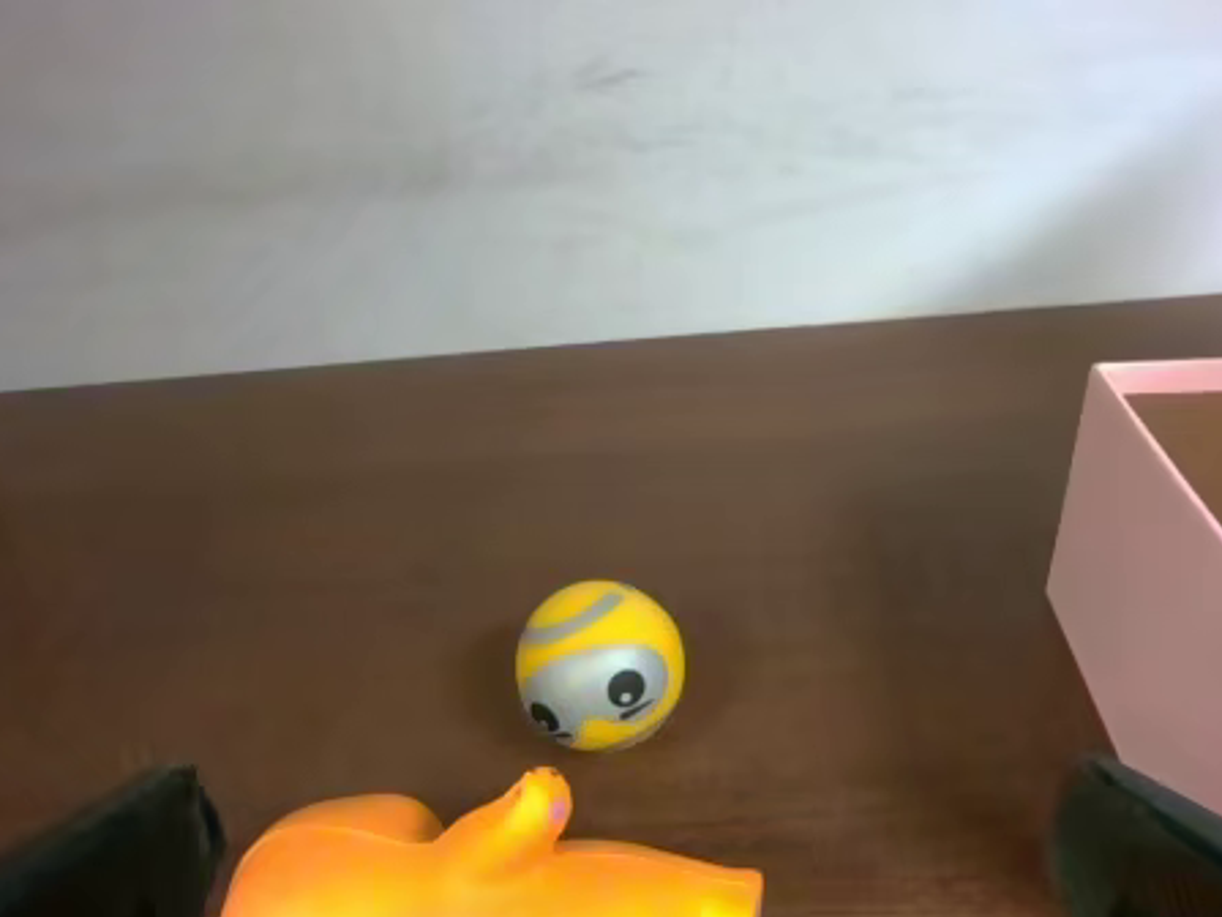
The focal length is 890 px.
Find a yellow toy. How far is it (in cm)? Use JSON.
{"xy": [372, 901], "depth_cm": 21.2}
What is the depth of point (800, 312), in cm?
61.0
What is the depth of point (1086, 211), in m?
0.570
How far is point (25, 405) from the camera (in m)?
0.638
